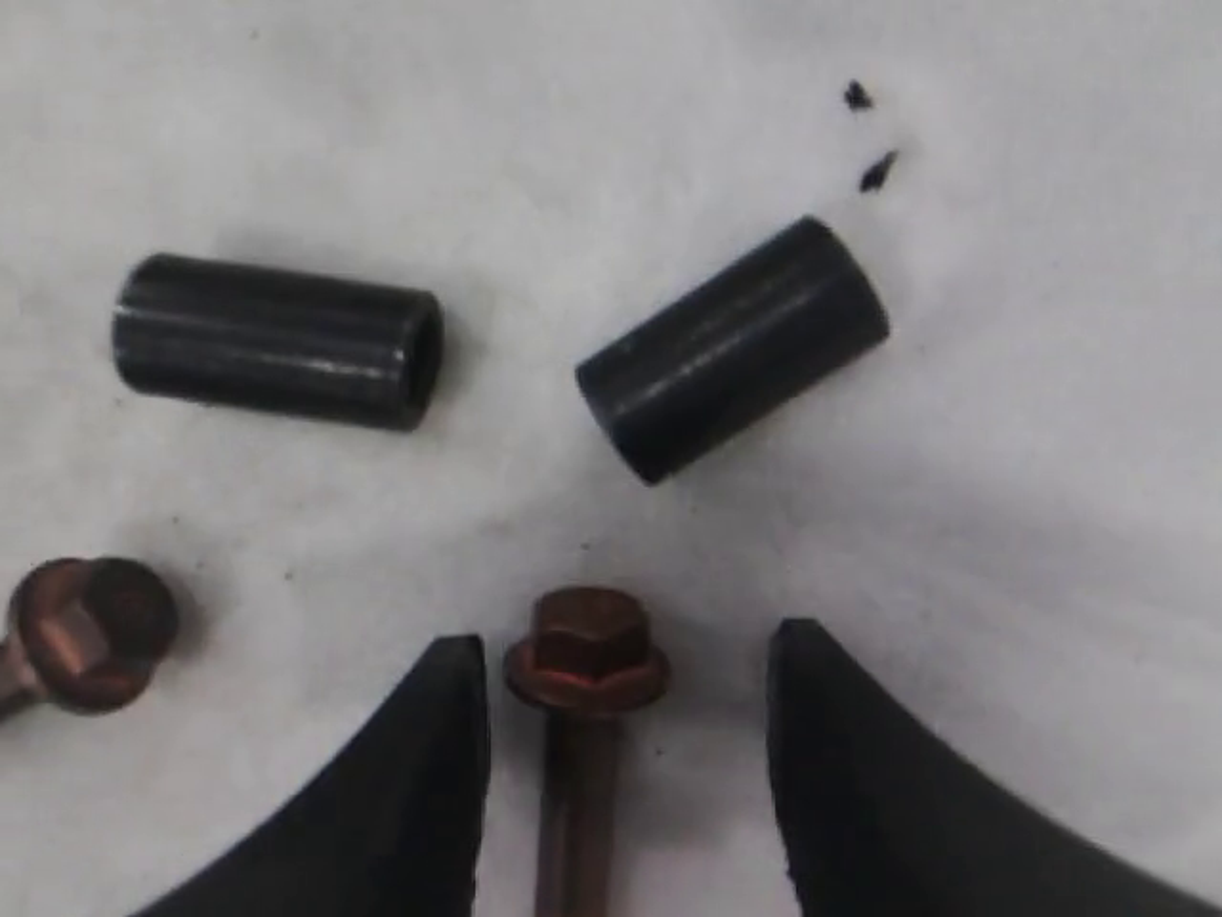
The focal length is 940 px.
[request] What's the black sleeve @ (737, 350)'s width? (in inches) Leave out the unit.
[reply] 0.7
[request] Tell me how long the black sleeve @ (737, 350) is, end to end. (in inches) Leave out the unit.
[reply] 1.4
